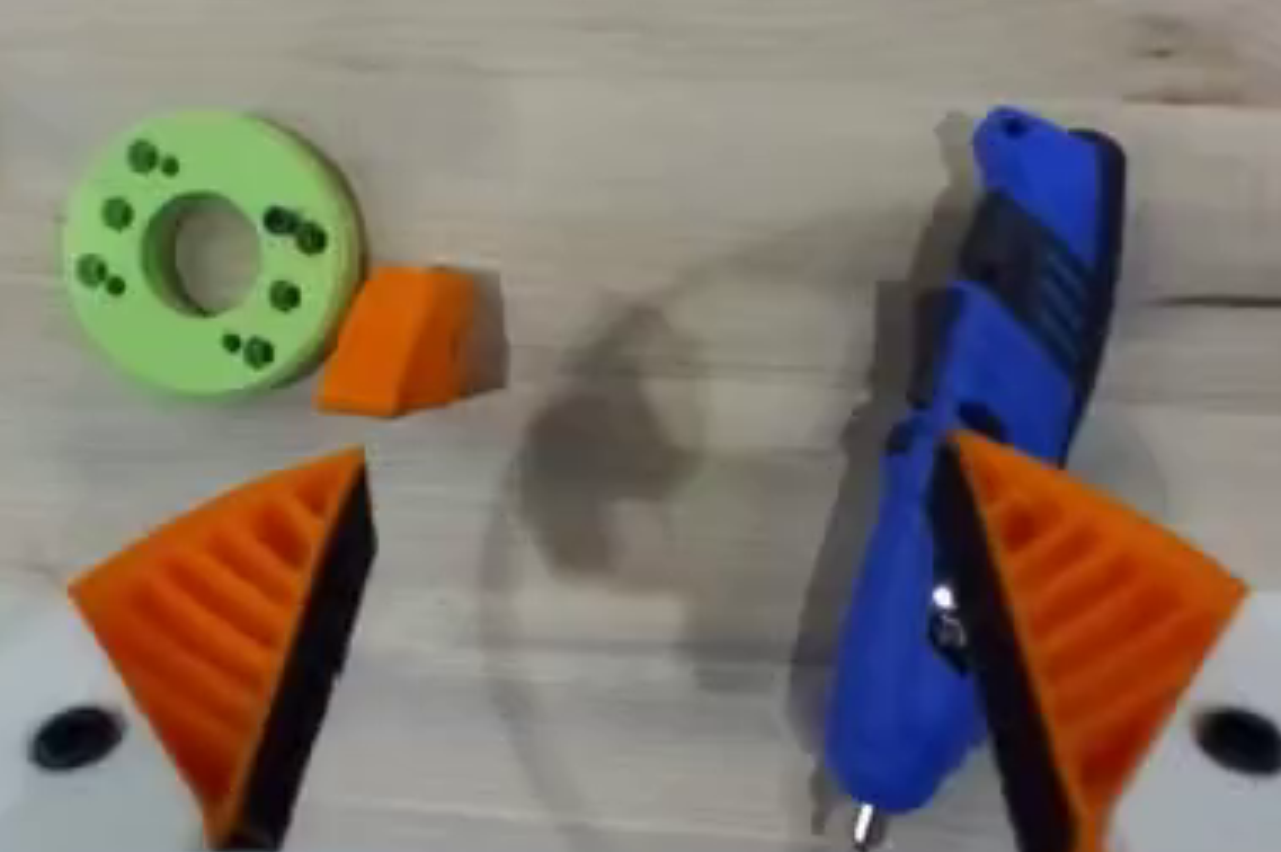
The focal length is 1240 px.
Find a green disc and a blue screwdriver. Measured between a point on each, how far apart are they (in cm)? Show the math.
Green disc: pixel (190, 157), depth ~ 37.3 cm
Blue screwdriver: pixel (1025, 299), depth ~ 34.3 cm
Difference across the image ~ 24.6 cm
Depth difference = 37.3 - 34.3 = 3.0 cm
Total distance = sqrt(difference across the image**2 + depth difference**2) = sqrt(24.6**2 + 3.0**2) = 24.8 cm
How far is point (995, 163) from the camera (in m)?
0.349
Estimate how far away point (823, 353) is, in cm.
38.5
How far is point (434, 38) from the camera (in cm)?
38.6
